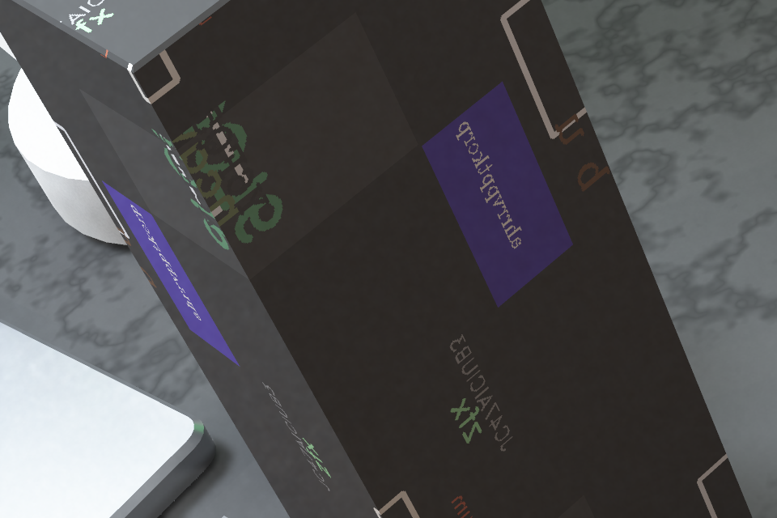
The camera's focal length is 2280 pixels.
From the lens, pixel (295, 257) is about 41.1 cm away.
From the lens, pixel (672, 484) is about 49.3 cm away.
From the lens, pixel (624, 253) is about 45.9 cm away.
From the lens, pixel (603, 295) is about 46.0 cm away.
